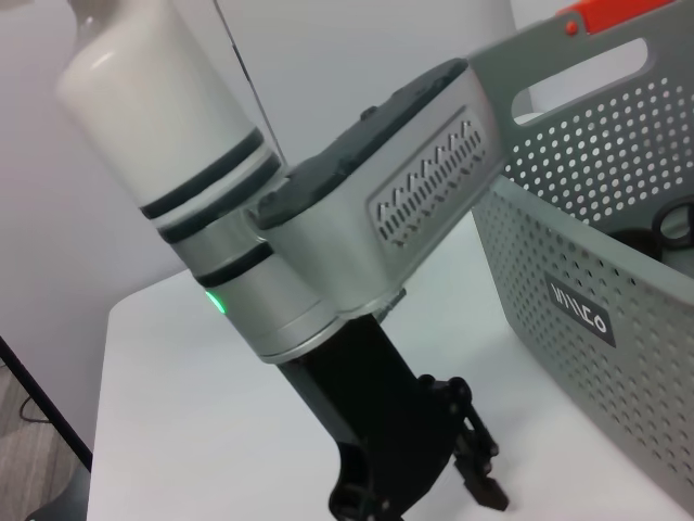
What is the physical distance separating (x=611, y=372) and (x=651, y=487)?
0.07m

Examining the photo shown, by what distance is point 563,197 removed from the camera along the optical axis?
502 millimetres

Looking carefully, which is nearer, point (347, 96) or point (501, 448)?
point (501, 448)

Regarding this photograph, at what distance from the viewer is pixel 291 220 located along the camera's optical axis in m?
0.24

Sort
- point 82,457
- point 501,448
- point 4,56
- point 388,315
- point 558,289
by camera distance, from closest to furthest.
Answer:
point 558,289, point 501,448, point 388,315, point 4,56, point 82,457

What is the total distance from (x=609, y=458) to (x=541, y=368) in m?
0.09

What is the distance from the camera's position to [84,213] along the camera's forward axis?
2.522 feet

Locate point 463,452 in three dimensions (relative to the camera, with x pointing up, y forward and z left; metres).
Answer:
(-0.096, 0.337, -0.056)

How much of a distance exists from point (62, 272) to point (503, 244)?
586mm

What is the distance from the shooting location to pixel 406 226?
25.9 cm

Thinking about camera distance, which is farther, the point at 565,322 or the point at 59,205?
the point at 59,205

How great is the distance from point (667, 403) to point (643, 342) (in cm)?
2.9

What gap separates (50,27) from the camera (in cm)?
68.7

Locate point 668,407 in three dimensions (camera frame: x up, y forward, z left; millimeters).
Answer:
(-63, 288, -137)

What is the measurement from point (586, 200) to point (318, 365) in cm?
32.2

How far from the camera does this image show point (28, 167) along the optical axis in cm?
73.3

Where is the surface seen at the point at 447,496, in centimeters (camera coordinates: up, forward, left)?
(-13.7, 38.7, -5.5)

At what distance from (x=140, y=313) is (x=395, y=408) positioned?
0.52 m

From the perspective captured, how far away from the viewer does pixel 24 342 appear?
810 millimetres

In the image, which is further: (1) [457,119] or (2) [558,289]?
(2) [558,289]

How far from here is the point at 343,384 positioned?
0.27 meters

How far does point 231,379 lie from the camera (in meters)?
0.57

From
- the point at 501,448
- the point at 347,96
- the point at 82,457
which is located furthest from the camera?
the point at 82,457
